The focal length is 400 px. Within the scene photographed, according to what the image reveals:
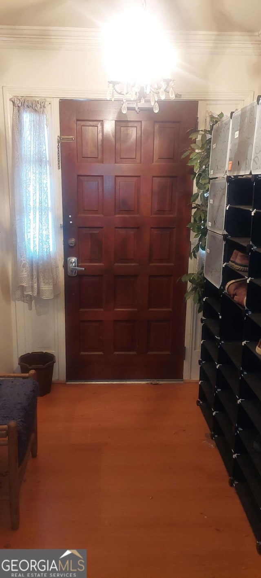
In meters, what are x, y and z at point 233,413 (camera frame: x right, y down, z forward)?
(0.57, 0.69, 2.20)

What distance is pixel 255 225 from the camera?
1.81m

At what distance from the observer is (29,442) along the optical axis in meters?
2.12

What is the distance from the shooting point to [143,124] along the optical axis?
2.89m

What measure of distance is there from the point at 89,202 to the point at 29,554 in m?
2.22

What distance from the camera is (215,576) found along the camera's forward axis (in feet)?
5.48

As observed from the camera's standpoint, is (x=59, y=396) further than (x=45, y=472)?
Yes

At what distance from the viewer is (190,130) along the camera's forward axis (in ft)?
9.49

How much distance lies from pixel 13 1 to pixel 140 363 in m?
2.62

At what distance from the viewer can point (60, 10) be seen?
2.43 m

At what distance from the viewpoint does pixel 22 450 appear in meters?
1.88

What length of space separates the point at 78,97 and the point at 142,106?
46 cm

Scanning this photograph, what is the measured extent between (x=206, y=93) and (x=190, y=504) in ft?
8.80

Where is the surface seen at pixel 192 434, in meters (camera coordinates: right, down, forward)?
(0.41, 0.97, 2.64)

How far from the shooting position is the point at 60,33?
2.71m

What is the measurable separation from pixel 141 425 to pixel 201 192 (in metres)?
1.70

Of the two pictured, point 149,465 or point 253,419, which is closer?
point 253,419

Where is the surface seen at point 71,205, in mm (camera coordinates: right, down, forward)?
(-444, -627, 2980)

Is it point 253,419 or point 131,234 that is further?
point 131,234

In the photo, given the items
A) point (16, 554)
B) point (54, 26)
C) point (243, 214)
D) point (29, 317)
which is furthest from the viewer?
point (29, 317)

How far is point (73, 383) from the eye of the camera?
3.31 meters

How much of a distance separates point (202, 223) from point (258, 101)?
43.3 inches

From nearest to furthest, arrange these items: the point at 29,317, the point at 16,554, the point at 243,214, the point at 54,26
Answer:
the point at 16,554 → the point at 243,214 → the point at 54,26 → the point at 29,317
